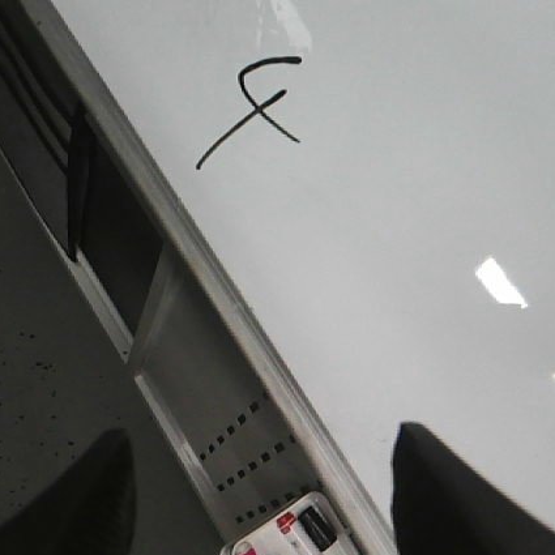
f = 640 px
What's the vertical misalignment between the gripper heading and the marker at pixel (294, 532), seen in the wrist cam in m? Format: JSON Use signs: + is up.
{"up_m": -0.264}
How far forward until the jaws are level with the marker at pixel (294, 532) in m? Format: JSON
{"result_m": 0.294}
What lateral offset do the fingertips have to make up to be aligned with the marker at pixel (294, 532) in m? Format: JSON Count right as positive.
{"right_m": 0.021}
